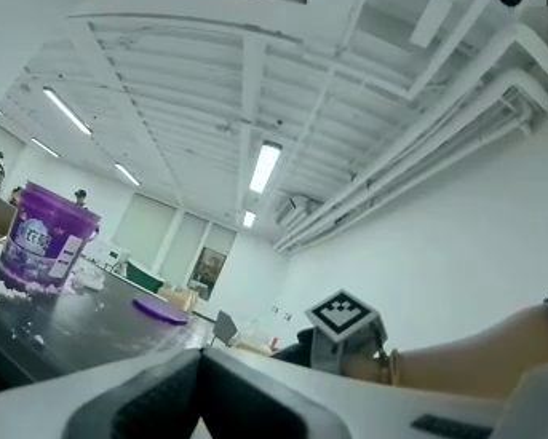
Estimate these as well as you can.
Check if point <31, 187> is closer to camera than point <2, 361>. Return a boolean. Answer: false
Report the depth value at point <328, 219>. Answer in inches. Answer: 129.4
Report the depth value at the tub at pixel <48, 240>. Answer in inches. Answer: 10.8
Who's closer to the camera, point <120, 45> or point <144, 18>? Answer: point <144, 18>
